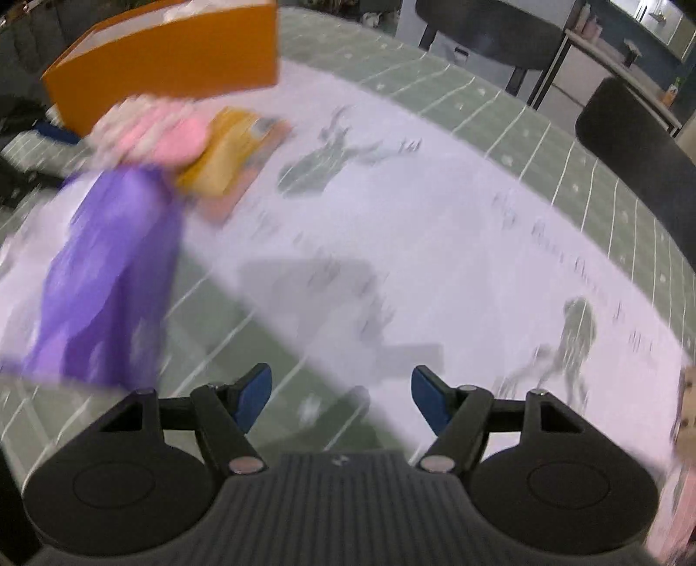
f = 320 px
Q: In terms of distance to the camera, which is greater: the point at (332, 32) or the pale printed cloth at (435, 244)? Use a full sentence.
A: In terms of distance to the camera, between the point at (332, 32) and the pale printed cloth at (435, 244) the larger belongs to the point at (332, 32).
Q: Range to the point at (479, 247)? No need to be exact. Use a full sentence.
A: The point at (479, 247) has a depth from the camera of 10 in.
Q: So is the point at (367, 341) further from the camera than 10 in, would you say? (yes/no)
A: no
